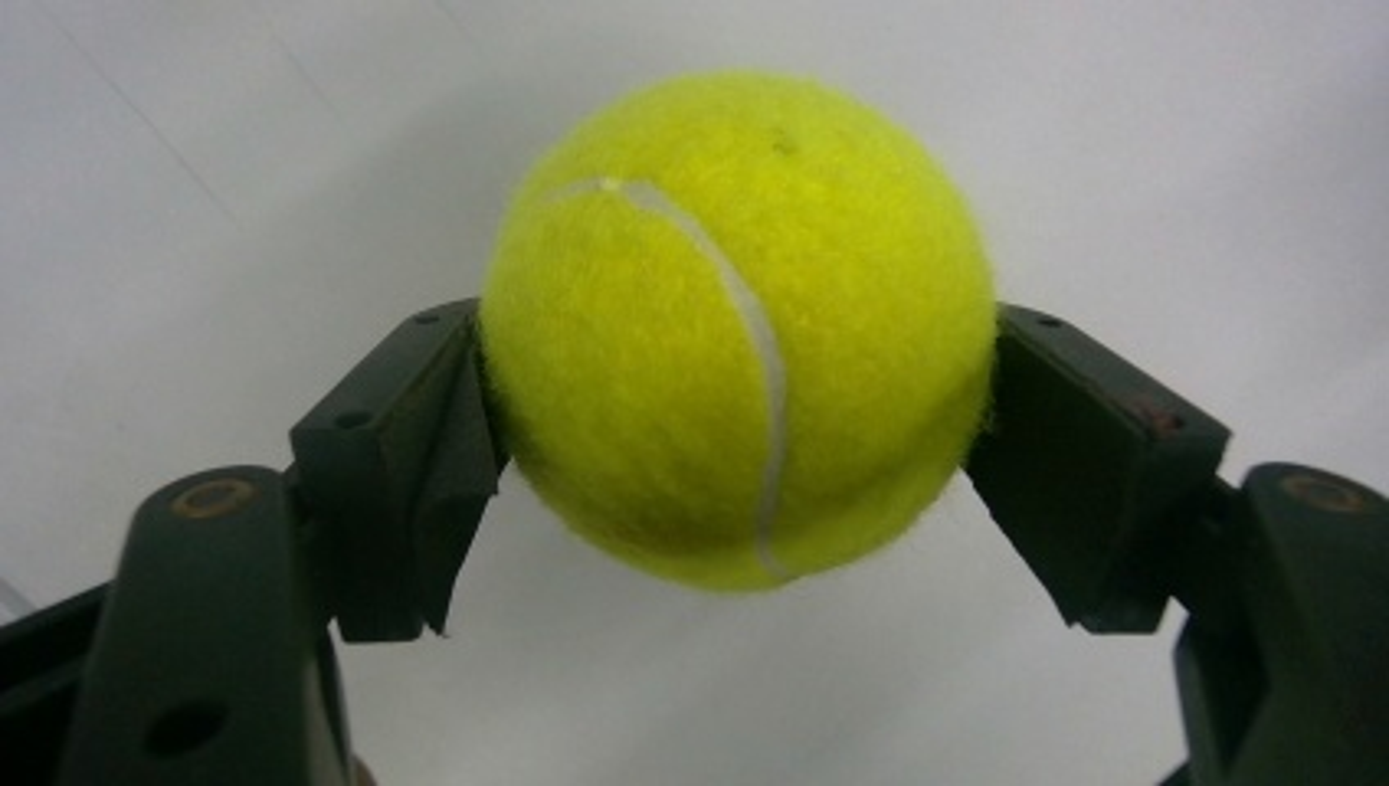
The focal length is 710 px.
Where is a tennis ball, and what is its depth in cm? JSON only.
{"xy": [735, 319], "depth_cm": 7.7}
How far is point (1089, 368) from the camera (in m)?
0.087
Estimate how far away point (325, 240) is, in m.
0.146
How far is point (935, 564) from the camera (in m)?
0.189
